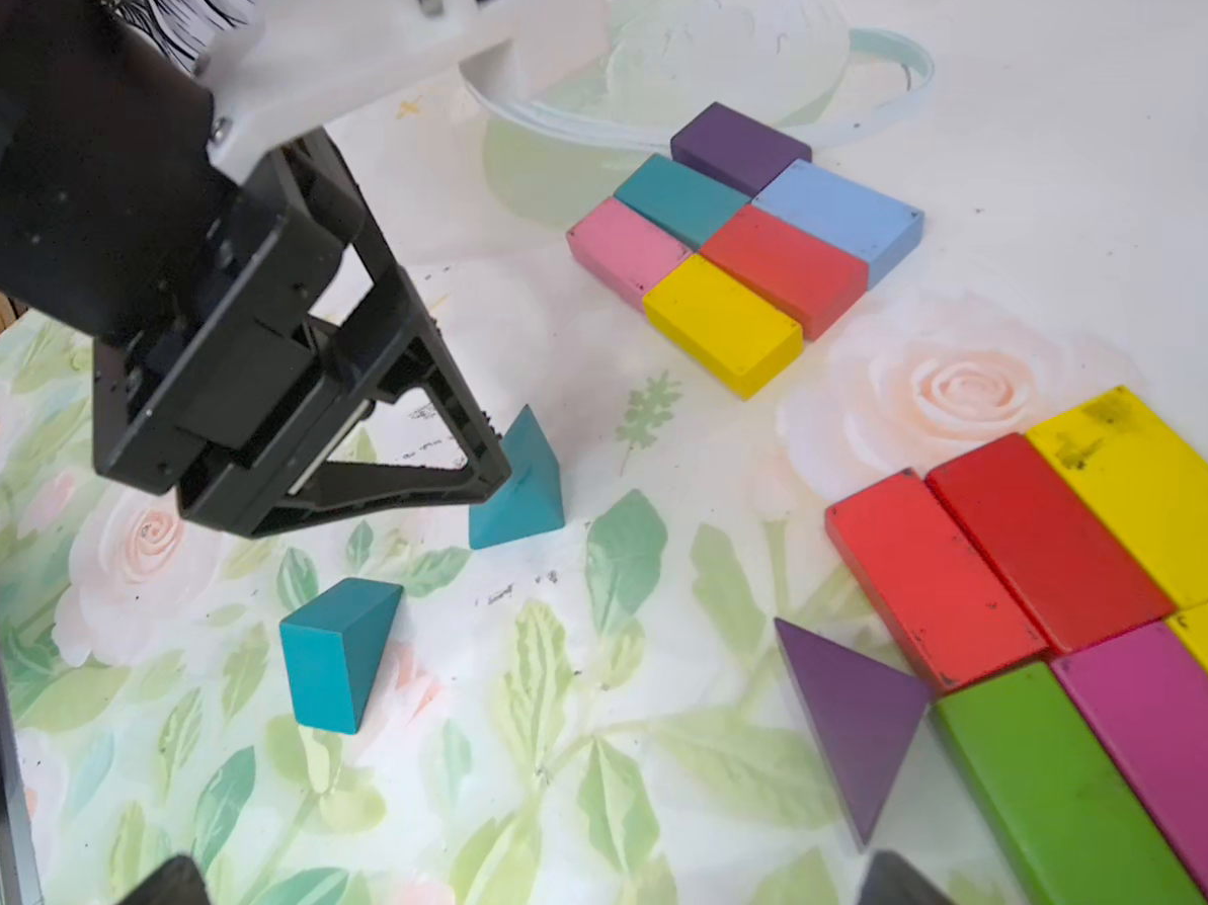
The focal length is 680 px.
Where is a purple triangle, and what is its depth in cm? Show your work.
Location: (853, 721)
Endpoints: (814, 735), (930, 691)
Apparent span = √((930 − 814)² + (735 − 691)²) = 124 px
Physical span ≈ 3.1 cm
Depth = focal length × physical span / apparent span = 680 × 3.1 / 124 = 17.0 cm
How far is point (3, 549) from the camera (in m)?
0.393
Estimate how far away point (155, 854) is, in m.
0.267
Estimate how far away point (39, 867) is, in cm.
28.5
